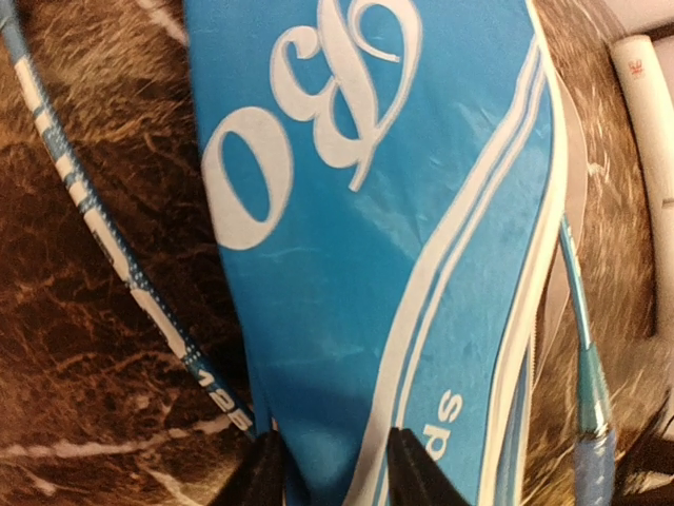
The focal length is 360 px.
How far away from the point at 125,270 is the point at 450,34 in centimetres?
13.8

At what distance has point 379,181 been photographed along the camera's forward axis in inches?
4.30

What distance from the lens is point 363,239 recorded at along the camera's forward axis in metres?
0.11

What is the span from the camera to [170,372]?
0.336ft

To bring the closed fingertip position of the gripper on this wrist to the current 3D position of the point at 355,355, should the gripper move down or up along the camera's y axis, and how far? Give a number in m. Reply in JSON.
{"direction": "up", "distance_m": 0.025}

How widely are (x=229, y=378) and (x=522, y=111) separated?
0.15m

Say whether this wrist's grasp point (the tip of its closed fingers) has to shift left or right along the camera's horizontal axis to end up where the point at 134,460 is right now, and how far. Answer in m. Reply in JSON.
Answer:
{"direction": "left", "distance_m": 0.066}

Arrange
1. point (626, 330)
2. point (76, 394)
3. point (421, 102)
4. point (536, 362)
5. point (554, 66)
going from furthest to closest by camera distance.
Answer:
point (626, 330)
point (554, 66)
point (536, 362)
point (421, 102)
point (76, 394)

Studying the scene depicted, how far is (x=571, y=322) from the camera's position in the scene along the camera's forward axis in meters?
0.21

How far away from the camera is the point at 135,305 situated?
0.10 m

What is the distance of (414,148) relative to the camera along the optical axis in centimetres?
11.2

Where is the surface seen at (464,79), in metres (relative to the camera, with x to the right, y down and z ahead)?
(0.051, -0.065, 0.117)

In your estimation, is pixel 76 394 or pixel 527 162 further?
pixel 527 162

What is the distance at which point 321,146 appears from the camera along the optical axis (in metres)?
0.10

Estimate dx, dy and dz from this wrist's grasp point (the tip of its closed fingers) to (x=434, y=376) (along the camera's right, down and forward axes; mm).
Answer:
(33, -13, 20)

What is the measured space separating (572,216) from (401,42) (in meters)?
0.19

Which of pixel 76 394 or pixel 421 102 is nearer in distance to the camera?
pixel 76 394

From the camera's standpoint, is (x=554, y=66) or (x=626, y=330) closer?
(x=554, y=66)

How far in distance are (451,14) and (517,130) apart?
54 mm

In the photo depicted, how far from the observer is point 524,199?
0.12 meters

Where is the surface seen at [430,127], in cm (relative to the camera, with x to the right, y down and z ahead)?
(3.4, -4.3, 11.4)

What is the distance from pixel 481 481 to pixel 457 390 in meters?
0.05

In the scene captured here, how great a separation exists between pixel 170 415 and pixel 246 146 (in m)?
0.09

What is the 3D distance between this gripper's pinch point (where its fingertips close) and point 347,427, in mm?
7

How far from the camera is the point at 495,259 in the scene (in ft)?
0.40

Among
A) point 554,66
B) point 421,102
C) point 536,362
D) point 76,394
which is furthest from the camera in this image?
point 554,66

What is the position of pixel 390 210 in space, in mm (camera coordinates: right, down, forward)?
(19, -13, 109)
